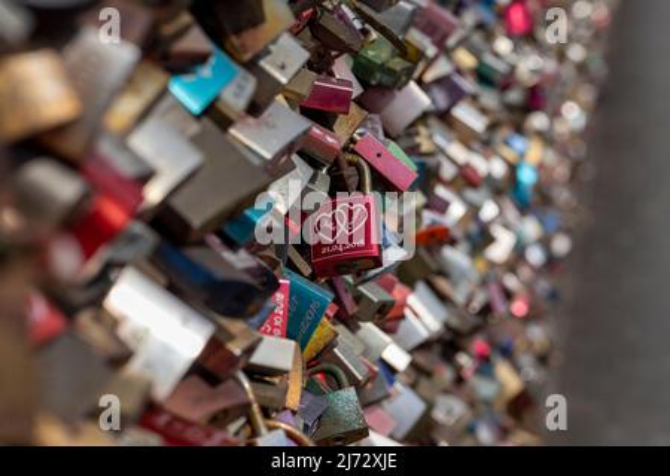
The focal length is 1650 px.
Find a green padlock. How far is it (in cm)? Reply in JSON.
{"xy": [338, 409], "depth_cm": 86.5}
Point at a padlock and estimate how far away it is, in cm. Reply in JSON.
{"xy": [91, 89], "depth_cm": 62.7}
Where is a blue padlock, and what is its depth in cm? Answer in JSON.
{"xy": [305, 308], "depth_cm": 85.0}
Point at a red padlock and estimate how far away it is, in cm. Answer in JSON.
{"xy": [347, 229], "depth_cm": 86.5}
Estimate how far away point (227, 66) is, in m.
0.730
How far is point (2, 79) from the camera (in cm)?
61.0
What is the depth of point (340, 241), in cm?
86.6
